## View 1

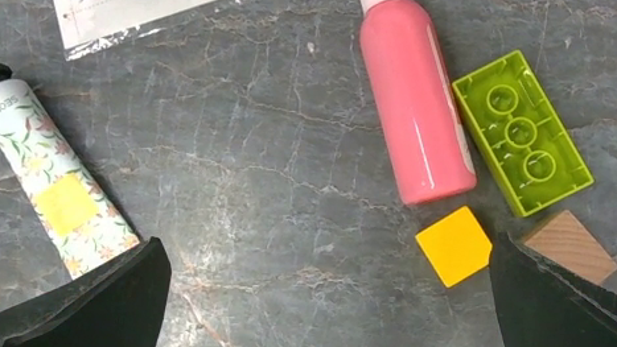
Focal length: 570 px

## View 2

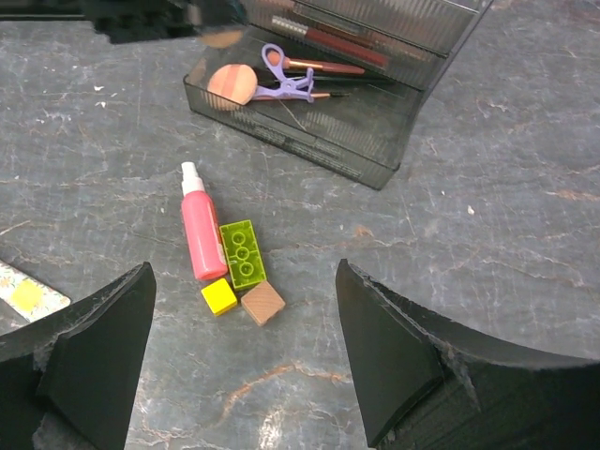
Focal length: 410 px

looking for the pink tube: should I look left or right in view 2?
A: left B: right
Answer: A
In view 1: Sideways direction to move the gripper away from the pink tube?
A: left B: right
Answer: A
